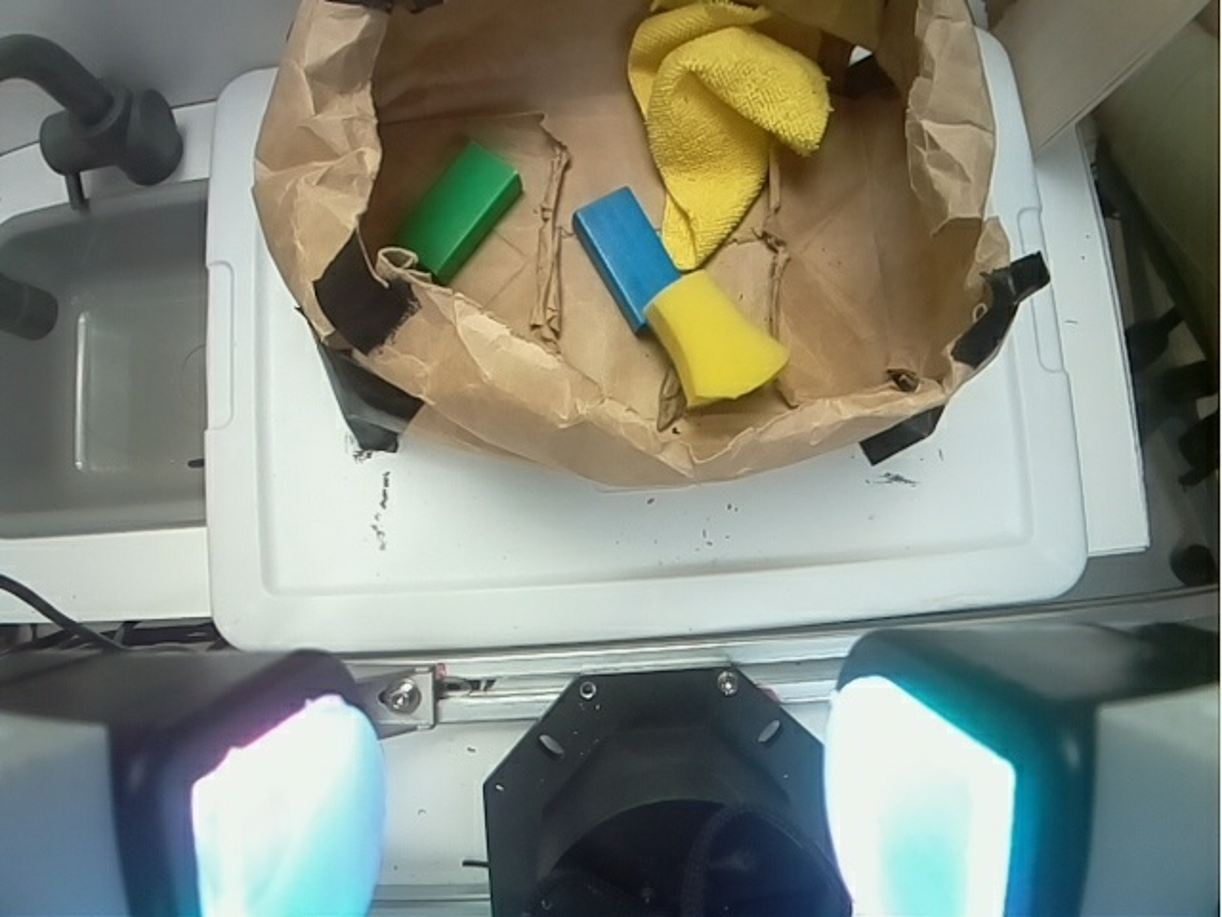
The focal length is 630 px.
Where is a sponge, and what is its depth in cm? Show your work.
Location: (722, 358)
Edge pixels: (686, 275), (745, 393)
Span in pixels = √((745 - 686)² + (393 - 275)²) = 132 px
Actual span ≈ 5.4 cm
Depth = focal length · actual span / span in pixels = 630 · 5.4 / 132 = 25.8 cm
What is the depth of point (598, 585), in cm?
28.6
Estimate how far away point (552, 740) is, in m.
0.268
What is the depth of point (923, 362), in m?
0.268
